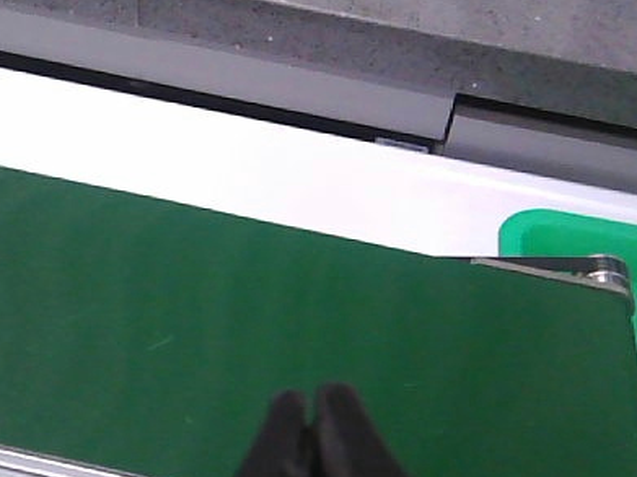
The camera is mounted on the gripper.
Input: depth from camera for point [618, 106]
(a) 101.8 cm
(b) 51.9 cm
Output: (b)
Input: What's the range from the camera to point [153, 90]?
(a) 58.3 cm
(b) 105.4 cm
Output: (a)
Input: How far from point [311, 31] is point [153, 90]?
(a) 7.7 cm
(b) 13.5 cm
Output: (b)
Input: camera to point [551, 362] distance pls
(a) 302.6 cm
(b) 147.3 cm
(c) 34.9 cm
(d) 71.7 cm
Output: (c)
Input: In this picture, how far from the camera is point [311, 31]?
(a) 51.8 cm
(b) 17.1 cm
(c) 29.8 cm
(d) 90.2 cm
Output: (a)
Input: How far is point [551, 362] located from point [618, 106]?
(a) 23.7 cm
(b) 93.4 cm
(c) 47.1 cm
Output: (a)
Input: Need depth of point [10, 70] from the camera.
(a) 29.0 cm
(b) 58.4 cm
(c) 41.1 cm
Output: (b)
